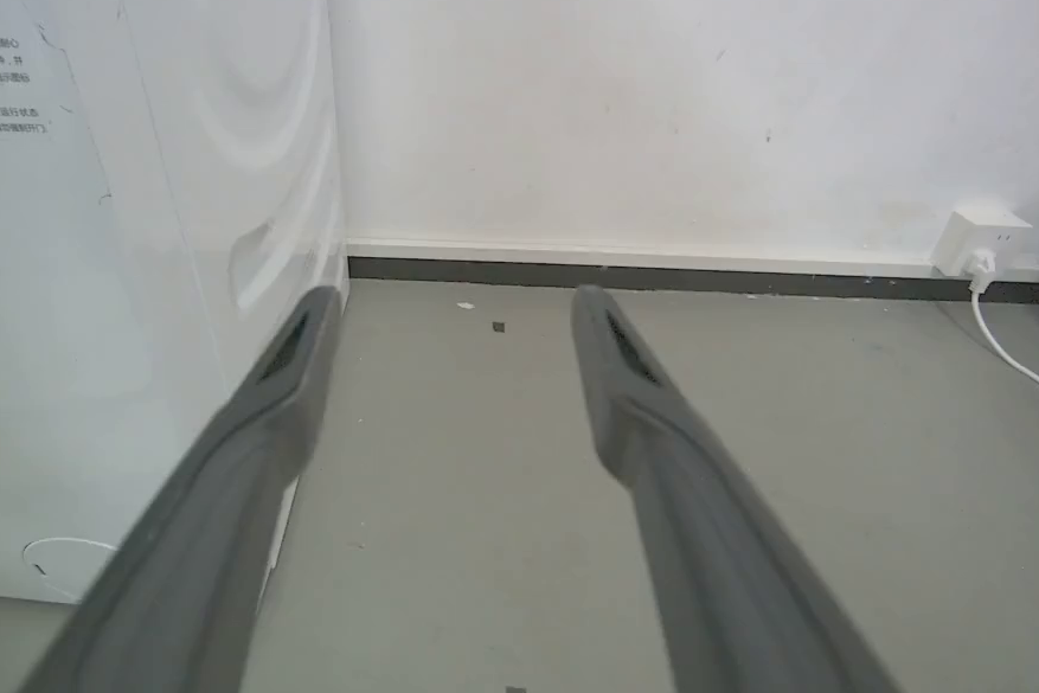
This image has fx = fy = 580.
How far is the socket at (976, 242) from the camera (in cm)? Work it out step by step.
True size ≈ 10.5 cm
Opposite edges: (946, 226), (1011, 260)
Size in the image = √((1011 − 946)² + (260 − 226)²) = 73 px
Distance = focal length × true size ÷ size in the image = 580 × 10.5 ÷ 73 = 83.4 cm
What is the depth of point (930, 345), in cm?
80.1
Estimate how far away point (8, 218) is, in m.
0.256
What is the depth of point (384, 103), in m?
0.753
